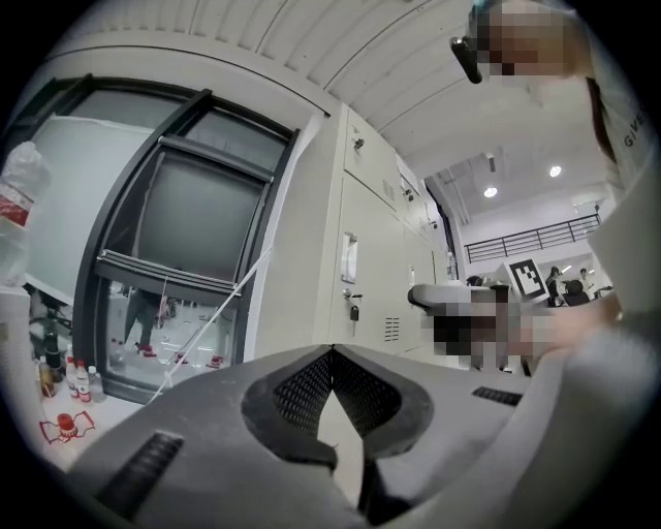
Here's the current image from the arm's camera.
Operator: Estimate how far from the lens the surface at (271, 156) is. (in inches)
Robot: 48.4
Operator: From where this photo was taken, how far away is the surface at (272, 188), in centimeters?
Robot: 97.3
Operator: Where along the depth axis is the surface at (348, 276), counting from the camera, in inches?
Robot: 12.3
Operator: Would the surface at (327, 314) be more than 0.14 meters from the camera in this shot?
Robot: yep
